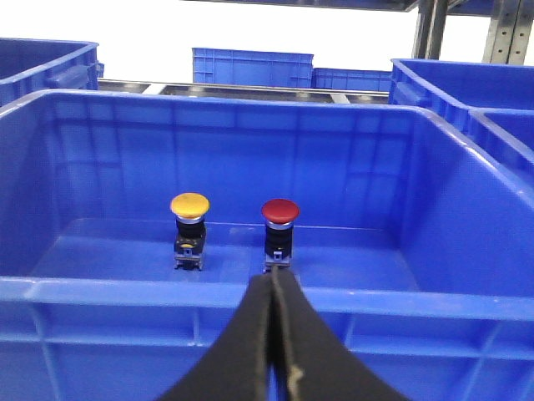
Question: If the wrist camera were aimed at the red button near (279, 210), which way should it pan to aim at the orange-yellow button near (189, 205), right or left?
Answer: Left.

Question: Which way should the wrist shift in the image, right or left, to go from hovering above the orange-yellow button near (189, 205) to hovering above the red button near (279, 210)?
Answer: Right.

